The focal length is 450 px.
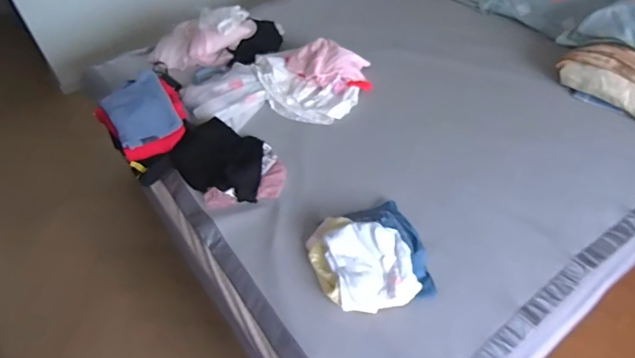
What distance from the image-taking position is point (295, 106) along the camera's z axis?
1.620 m

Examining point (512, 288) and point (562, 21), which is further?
point (562, 21)

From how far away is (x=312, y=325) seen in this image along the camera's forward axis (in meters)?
1.093

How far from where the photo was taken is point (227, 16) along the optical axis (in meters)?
1.788

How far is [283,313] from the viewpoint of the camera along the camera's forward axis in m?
1.104

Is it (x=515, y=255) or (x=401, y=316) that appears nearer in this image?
(x=401, y=316)

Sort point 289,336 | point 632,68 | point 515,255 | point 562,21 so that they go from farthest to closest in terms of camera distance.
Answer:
point 562,21 → point 632,68 → point 515,255 → point 289,336

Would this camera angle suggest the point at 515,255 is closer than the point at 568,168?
Yes

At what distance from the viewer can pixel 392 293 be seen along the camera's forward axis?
1084mm

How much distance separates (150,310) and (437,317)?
1179 mm

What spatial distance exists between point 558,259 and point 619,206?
0.286m

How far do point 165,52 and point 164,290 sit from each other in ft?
3.220

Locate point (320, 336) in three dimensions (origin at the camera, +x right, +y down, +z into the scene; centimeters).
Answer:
(0.8, 37.7, 107.7)

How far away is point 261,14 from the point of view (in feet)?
6.428

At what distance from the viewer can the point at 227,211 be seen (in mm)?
1308

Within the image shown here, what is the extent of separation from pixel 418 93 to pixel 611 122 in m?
0.676

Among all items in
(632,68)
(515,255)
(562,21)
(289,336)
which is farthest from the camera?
(562,21)

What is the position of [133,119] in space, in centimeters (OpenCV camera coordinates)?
(-58.0, -18.7, 141.0)

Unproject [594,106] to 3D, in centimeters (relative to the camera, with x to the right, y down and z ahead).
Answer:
(99.3, -26.1, 161.0)

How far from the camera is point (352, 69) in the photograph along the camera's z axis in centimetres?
163.6

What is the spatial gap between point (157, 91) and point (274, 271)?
0.727 m

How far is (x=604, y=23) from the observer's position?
1.615m

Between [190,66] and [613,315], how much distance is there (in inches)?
74.37
